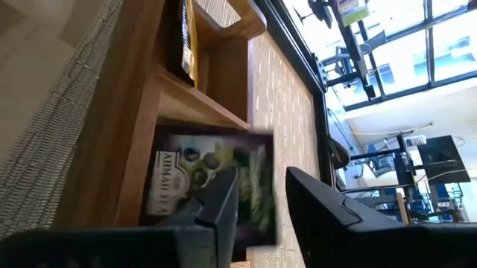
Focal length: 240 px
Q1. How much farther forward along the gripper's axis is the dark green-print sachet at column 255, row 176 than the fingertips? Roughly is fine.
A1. 0.02 m

